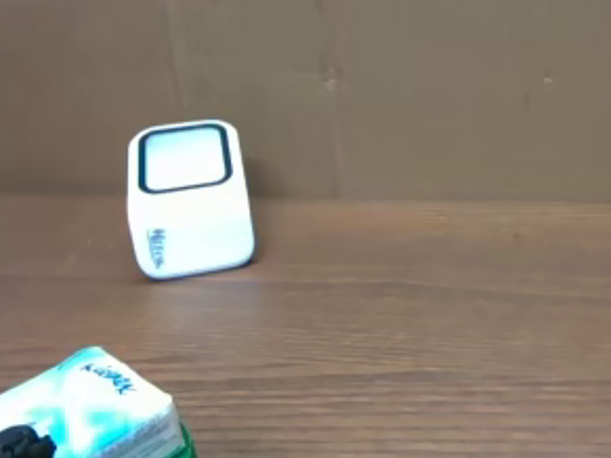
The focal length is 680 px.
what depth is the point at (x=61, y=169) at 757 mm
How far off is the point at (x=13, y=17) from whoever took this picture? 696 mm
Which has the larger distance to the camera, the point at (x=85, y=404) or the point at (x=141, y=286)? the point at (x=141, y=286)
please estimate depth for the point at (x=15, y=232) 680 mm
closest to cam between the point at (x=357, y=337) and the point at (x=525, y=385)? the point at (x=525, y=385)
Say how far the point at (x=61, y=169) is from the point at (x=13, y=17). 155 mm
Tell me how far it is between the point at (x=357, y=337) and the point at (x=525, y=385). 116 mm
